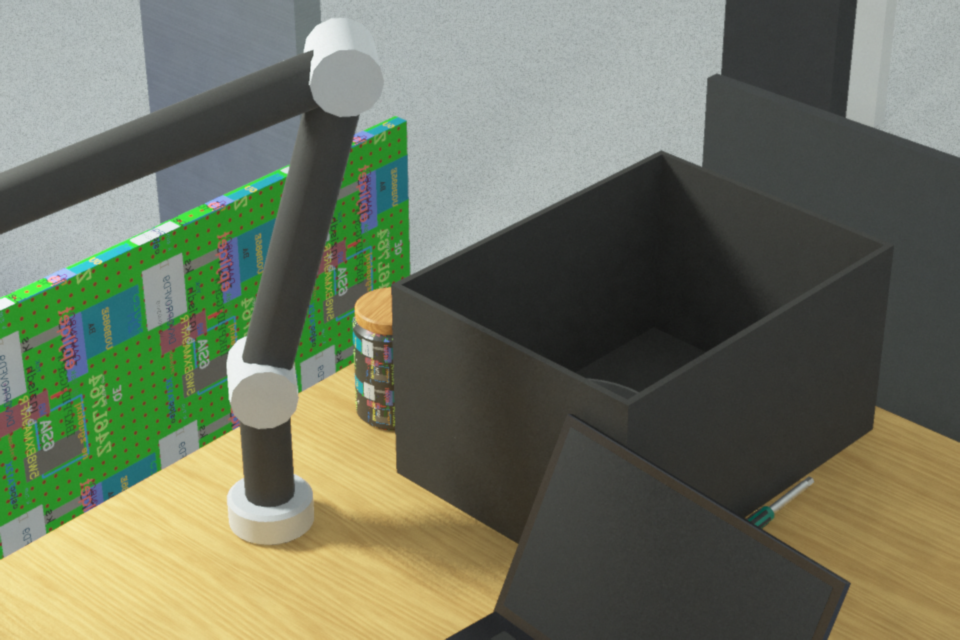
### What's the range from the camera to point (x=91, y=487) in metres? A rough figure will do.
I'd estimate 2.4 m.

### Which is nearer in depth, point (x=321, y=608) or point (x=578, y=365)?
Point (x=321, y=608) is closest.

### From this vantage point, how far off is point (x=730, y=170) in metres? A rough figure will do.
2.7 m, roughly.

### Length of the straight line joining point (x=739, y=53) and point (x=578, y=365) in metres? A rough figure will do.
Around 1.5 m, point to point.

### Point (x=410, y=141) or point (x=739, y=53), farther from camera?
Farther: point (x=410, y=141)

